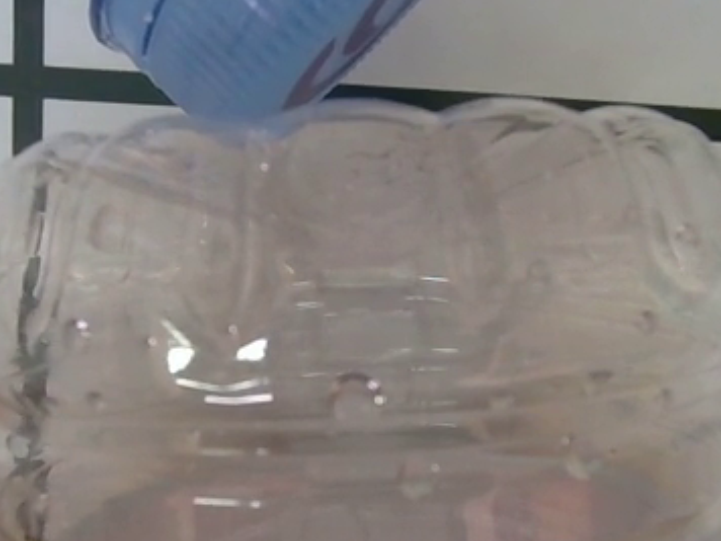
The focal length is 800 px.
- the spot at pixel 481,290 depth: 98 mm
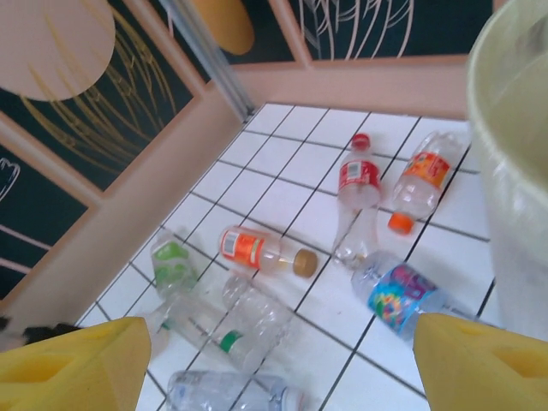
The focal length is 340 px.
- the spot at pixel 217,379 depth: 464 mm
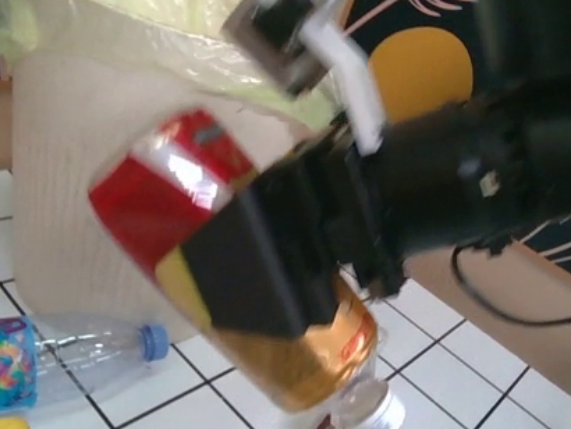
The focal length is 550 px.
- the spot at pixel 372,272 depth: 198 mm
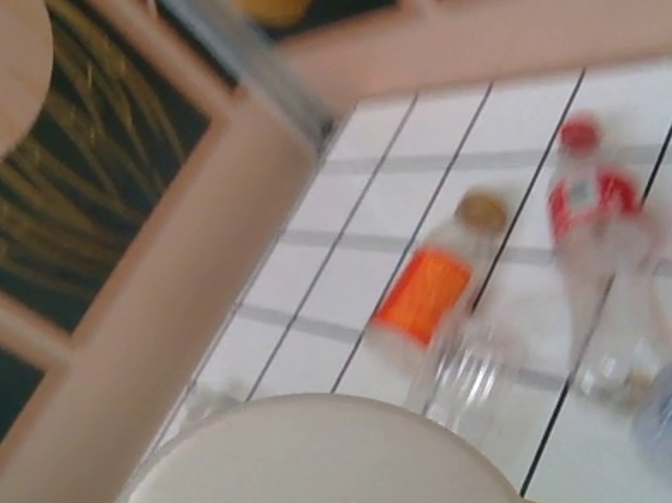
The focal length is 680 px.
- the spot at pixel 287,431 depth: 70 mm
